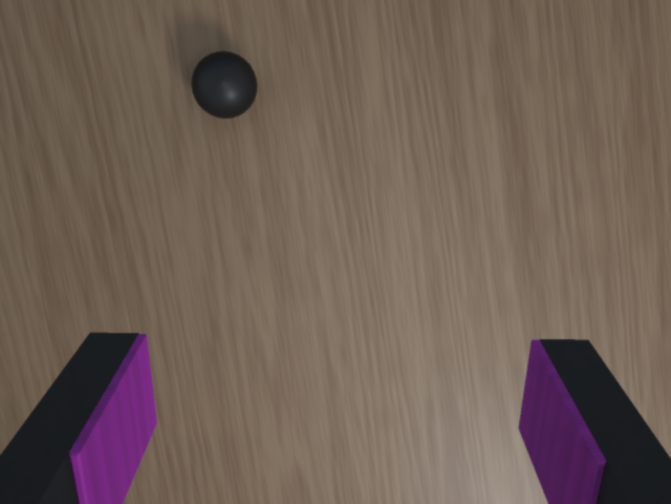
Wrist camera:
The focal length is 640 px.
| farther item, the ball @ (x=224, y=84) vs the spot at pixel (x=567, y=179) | The spot at pixel (x=567, y=179) |
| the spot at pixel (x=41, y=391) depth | 42.7 cm |
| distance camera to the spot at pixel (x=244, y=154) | 41.6 cm |
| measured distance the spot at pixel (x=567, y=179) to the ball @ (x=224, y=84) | 23.6 cm |
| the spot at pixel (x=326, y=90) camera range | 41.5 cm |
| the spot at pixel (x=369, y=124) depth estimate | 42.0 cm |
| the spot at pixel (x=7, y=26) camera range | 39.4 cm |
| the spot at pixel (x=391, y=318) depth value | 43.9 cm |
